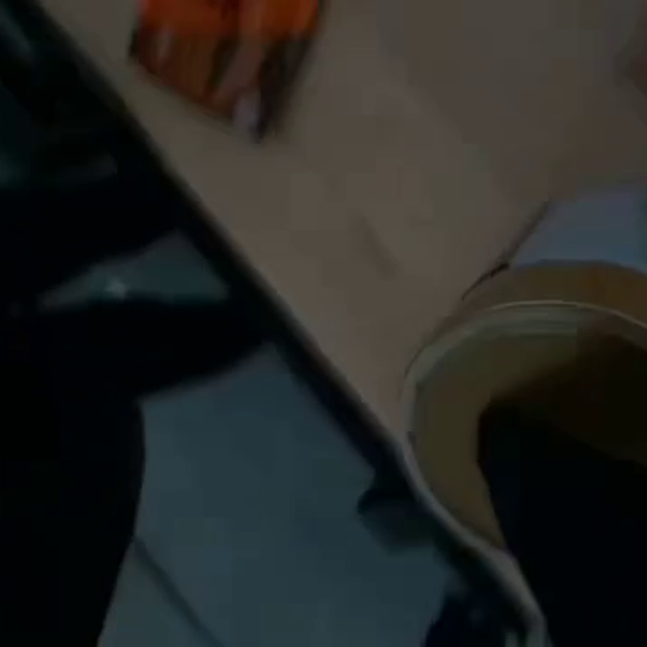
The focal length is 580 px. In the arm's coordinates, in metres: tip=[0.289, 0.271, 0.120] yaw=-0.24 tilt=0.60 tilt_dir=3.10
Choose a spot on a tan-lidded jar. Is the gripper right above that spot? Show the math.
Tan-lidded jar: at (584, 360)
Where the gripper would land: (494, 247)
Gap right in the picture ~ 0.039 m
Gap up in the picture ~ 0.022 m (as if seen from straight overhead; perspective puts the point's pixel below the landing spot)
Picture right, in the arm's axes = (cos(yaw), sin(yaw)) = (cos(-0.24), sin(-0.24)) = (0.971, -0.238)
Picture up, in the arm's axes = (-sin(yaw), cos(yaw)) = (0.238, 0.971)
Move = gap right * picture right + gap up * picture up = 0.039 * (0.971, -0.238) + 0.022 * (0.238, 0.971) = (0.043, 0.012) m
Target = tip + move = (0.289, 0.271) + (0.043, 0.012) = (0.332, 0.283) m
Distance to move = sqrt(0.043**2 + 0.012**2) = 0.045 m
Lined up (within 0.02 m)? 0.045 >= 0.02, so no
